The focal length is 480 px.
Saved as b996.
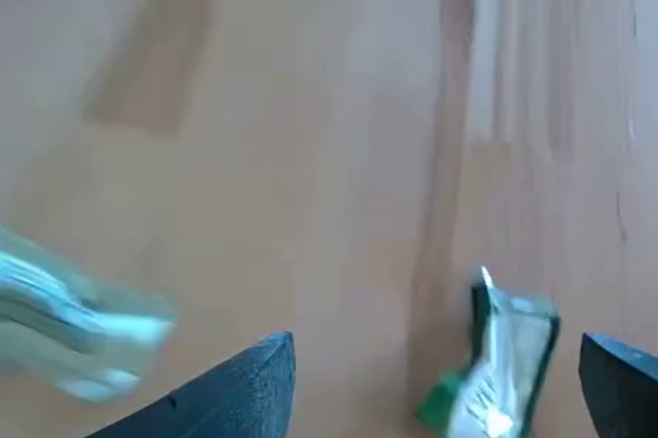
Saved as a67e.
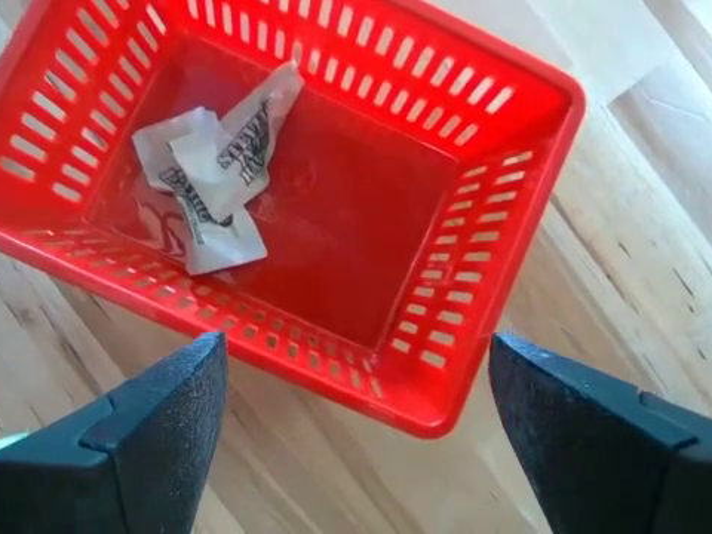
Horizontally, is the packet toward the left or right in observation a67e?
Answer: Left
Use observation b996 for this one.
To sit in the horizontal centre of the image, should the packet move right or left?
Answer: Left
